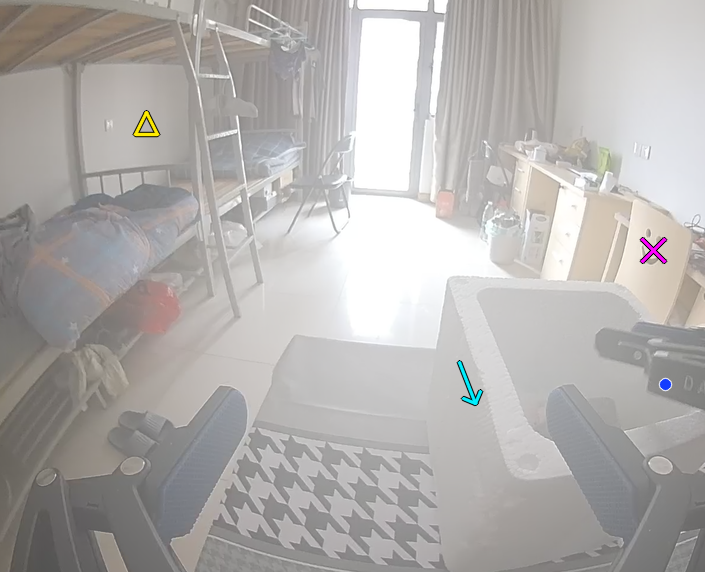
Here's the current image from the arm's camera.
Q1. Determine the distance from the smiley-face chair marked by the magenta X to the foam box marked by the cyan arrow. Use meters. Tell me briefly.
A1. Roughly 1.177 m in a straight line.

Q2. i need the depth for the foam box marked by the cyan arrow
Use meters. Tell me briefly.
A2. 0.180 m, roughly.

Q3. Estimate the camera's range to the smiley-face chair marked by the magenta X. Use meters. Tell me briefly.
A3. Roughly 0.894 m from the viewpoint.

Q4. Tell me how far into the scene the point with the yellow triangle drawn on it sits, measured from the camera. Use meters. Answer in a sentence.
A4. I'd say 2.321 m.

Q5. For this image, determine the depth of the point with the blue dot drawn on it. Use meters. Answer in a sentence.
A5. It's 0.103 m away.

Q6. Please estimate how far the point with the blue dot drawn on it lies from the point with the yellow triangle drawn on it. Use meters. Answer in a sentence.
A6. My estimate is 3.134 m.

